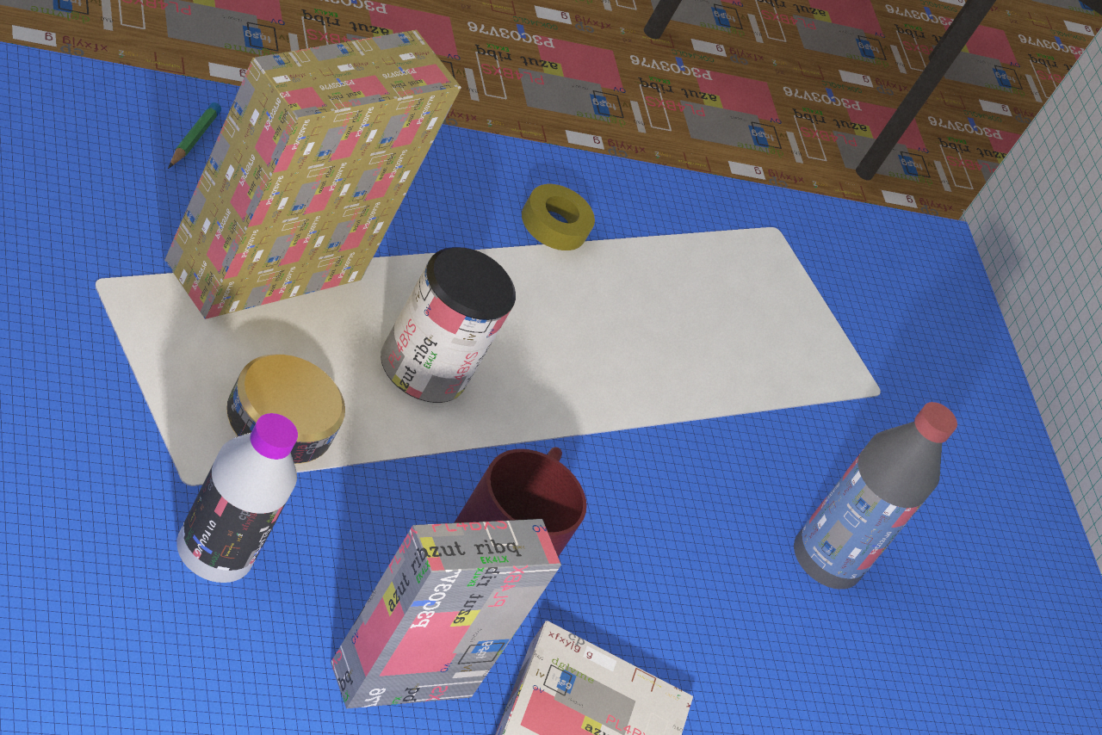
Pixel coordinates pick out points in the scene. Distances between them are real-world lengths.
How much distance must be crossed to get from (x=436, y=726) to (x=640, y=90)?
1.98m

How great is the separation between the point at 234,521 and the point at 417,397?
277 millimetres

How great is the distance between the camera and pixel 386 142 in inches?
74.11

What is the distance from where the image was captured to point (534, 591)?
1.70m

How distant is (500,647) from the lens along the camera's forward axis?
1.75m

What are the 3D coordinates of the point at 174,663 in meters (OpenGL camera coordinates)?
(-0.258, -0.204, -1.710)

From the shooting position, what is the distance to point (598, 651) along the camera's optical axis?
1834 millimetres

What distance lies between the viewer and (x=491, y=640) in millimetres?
1737

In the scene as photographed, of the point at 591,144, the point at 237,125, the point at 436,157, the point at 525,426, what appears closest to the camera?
the point at 237,125

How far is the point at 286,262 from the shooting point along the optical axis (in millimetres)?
1937

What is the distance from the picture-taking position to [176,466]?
182.4 cm

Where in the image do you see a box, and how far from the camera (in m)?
(309, 170), 1.850 m

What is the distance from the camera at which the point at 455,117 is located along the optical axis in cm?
341.1

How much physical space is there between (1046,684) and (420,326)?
0.60m

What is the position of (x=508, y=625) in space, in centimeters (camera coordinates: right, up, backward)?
(-3.0, -17.9, -172.8)

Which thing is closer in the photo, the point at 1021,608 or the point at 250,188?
the point at 250,188

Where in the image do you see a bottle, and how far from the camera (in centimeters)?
[875, 499], 194.9 centimeters

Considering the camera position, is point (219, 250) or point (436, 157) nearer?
point (219, 250)

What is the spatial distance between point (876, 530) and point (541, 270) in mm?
375
